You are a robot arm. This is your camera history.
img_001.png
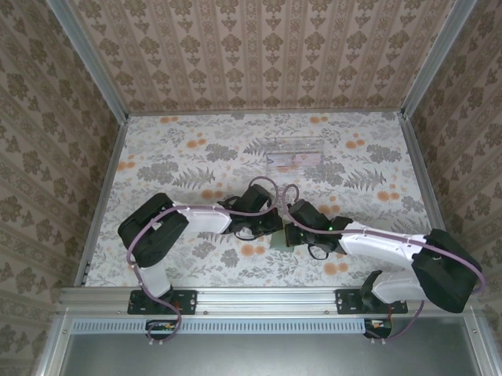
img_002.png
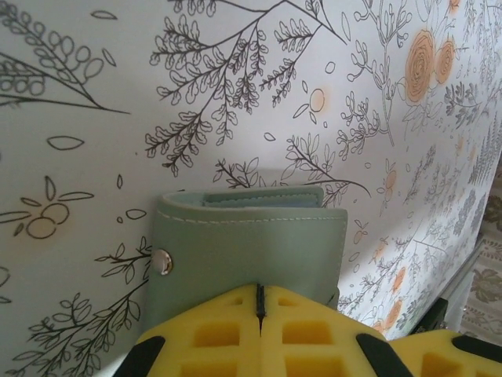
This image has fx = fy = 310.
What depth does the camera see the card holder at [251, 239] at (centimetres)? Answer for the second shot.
About 8.6cm.
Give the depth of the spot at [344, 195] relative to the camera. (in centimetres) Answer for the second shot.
About 15.0cm.
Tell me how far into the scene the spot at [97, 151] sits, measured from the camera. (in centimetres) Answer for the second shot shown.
About 6.8cm.
